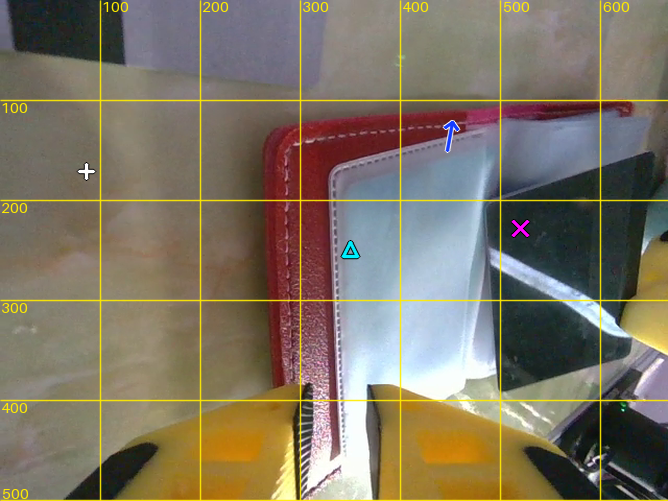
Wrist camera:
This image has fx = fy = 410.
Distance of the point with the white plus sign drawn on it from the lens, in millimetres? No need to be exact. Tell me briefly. It's roughly 62 millimeters from the lens.
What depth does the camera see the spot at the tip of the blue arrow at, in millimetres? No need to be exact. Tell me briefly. About 100 millimeters from the camera.
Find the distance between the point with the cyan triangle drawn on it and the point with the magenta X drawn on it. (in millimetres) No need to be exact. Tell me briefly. Around 64 millimeters.
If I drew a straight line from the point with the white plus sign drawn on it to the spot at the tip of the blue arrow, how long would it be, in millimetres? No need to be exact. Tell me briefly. I'd say 79 millimeters.
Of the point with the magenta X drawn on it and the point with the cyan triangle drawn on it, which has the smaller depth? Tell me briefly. Should be the point with the cyan triangle drawn on it.
